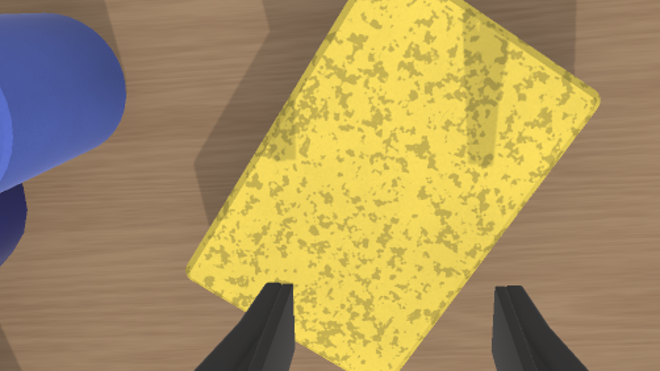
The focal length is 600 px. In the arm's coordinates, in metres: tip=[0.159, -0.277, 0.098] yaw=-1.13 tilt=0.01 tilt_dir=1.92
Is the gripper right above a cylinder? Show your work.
Cylinder: pixel (33, 98)
Spot straight below the gripper: (395, 256)
Error right in the picture ≈ -0.087 m
Error up in the picture ≈ 0.049 m
Picture right, in the arm's axes = (cos(yaw), sin(yaw)) = (cos(-1.13), sin(-1.13)) = (0.427, -0.904)
Picture up, in the arm's axes = (-sin(yaw), cos(yaw)) = (0.904, 0.427)
Move = error right × picture right + error up × picture up = -0.087 × (0.427, -0.904) + 0.049 × (0.904, 0.427) = (0.007, 0.100) m
Goal = tip + move = (0.159, -0.277) + (0.007, 0.100) = (0.166, -0.177) m
Length of the move = √(0.007² + 0.100²) = 0.100 m
Lined up (within 0.02 m)? 0.100 ≥ 0.02, so no
